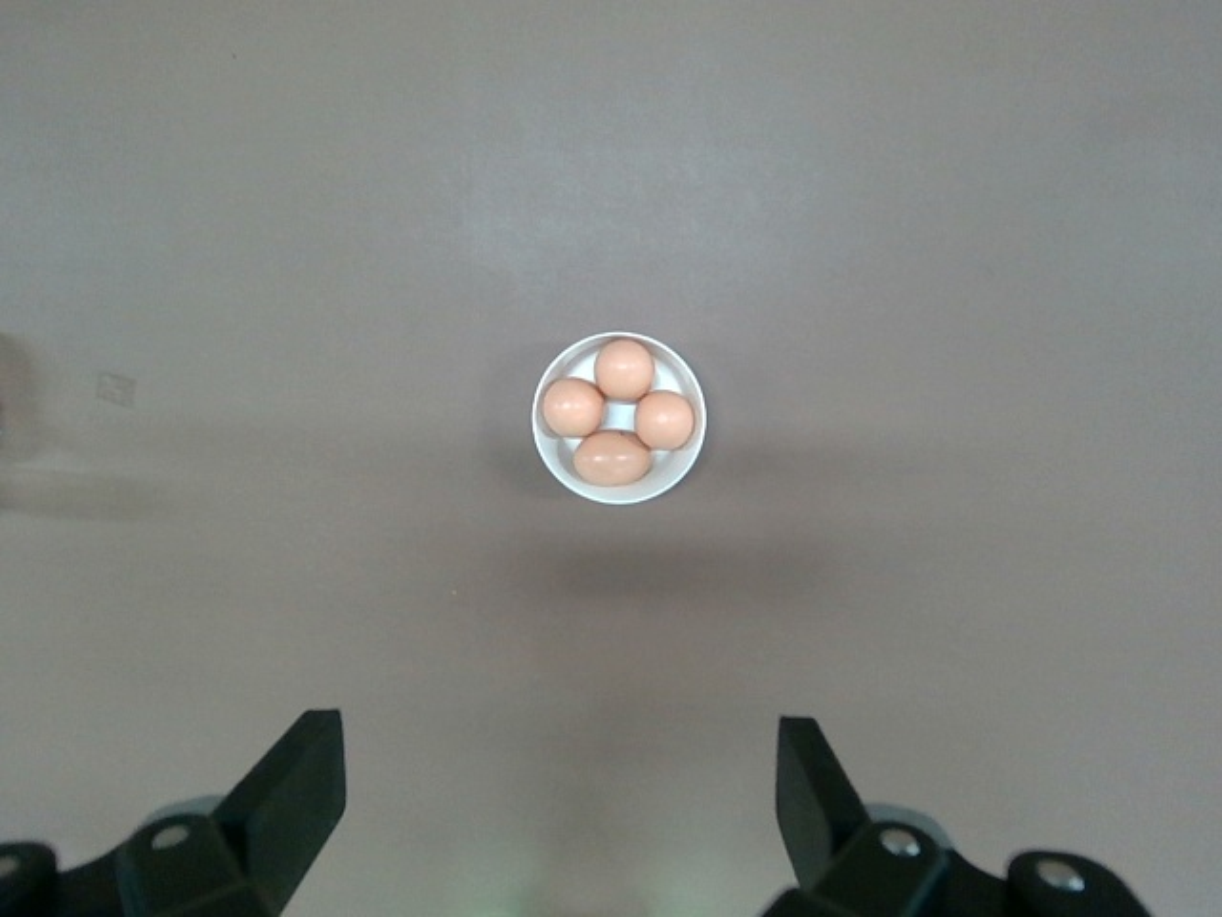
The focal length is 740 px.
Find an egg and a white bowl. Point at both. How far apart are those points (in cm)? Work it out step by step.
Egg: pixel (625, 363), depth ≈ 49.6 cm
White bowl: pixel (673, 373), depth ≈ 52.3 cm
Gap across the image ≈ 3.4 cm
Depth gap = 52.3 - 49.6 = 2.7 cm
Distance = √(gap across the image² + depth gap²) = √(3.4² + 2.7²) = 4.3 cm
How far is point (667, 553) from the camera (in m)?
0.575
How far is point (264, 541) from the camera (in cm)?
58.7
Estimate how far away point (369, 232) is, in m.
0.535
